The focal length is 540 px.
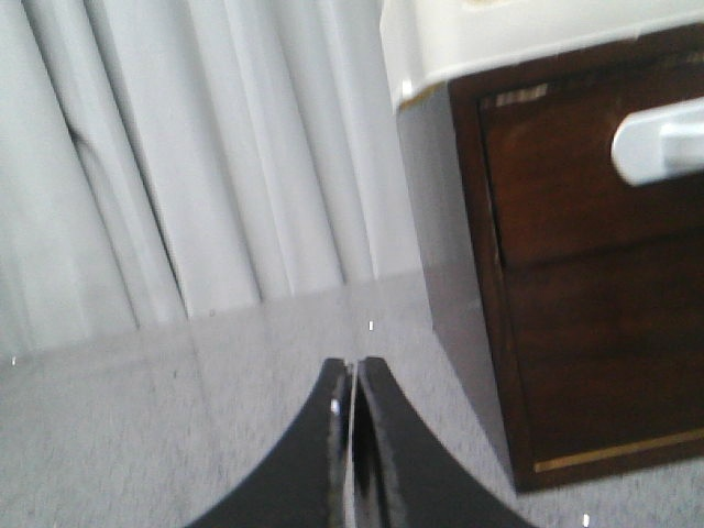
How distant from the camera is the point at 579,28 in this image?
253mm

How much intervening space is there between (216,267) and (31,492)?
403 millimetres

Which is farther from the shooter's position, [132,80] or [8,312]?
[8,312]

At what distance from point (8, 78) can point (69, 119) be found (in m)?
0.09

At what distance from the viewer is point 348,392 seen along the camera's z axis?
0.10 m

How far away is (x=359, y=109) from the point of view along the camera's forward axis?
734mm

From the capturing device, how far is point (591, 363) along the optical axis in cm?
27.1

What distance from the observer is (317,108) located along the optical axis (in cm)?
74.2

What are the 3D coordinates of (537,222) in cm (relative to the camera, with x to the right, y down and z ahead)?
(8.8, -0.9, 25.8)

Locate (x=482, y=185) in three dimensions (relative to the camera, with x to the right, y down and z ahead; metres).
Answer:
(0.061, -0.027, 0.255)

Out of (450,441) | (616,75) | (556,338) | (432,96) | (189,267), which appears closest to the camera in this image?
(616,75)

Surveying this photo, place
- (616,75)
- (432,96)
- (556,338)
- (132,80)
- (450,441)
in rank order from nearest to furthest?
(616,75)
(556,338)
(432,96)
(450,441)
(132,80)

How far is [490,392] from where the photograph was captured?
0.979 feet

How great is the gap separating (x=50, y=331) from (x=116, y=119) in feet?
1.06

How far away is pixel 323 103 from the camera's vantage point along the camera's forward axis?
0.74 meters

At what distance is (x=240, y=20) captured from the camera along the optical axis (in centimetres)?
69.3

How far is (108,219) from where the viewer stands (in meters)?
0.76

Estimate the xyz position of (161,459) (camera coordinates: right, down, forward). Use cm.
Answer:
(-14.1, 16.0, 40.4)

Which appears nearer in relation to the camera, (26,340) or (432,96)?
(432,96)

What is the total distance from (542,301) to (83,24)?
2.275 feet

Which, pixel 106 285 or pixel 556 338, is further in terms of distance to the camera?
pixel 106 285

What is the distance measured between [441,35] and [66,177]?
2.137ft

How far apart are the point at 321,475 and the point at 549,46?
0.24m
